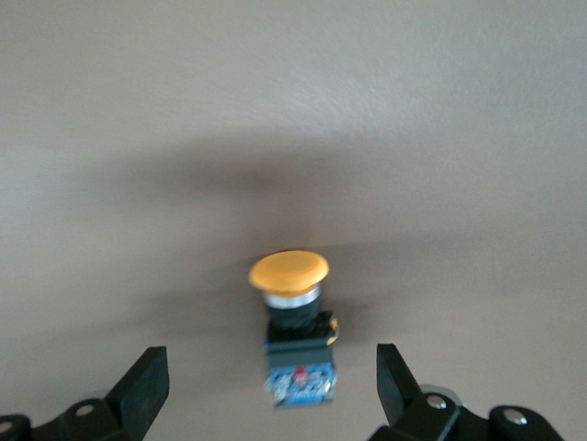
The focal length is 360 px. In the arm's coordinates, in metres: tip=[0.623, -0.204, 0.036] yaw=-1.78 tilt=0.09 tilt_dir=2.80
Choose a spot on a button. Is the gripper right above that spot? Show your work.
Button: at (288, 269)
Going straight down, the gripper lands at: (275, 325)
Error right in the image ≈ 0.007 m
Error up in the image ≈ 0.031 m
Image right, in the arm's axes = (cos(yaw), sin(yaw)) = (cos(-1.78), sin(-1.78)) = (-0.208, -0.978)
Image up, in the arm's axes = (-sin(yaw), cos(yaw)) = (0.978, -0.208)
Move = error right · image right + error up · image up = 0.007 · (-0.208, -0.978) + 0.031 · (0.978, -0.208) = (0.029, -0.013) m
New position = tip + move = (0.623, -0.204) + (0.029, -0.013) = (0.652, -0.217) m
Distance to move = √(0.029² + (-0.013)²) = 0.032 m
Lined up (within 0.02 m)? 0.032 ≥ 0.02, so no
